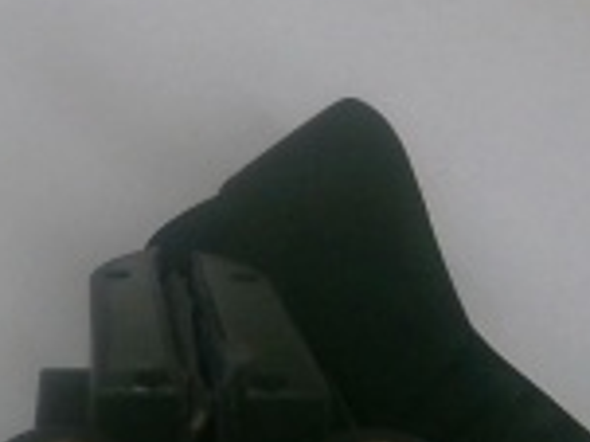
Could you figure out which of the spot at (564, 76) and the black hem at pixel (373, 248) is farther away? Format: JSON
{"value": "spot at (564, 76)"}
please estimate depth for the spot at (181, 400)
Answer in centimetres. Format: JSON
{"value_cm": 8}
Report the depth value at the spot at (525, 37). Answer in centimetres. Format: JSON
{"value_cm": 20}
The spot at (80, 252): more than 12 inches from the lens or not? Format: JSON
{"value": false}
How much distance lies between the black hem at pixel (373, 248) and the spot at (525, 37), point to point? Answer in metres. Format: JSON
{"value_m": 0.08}
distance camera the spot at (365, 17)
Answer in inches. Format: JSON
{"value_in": 8}
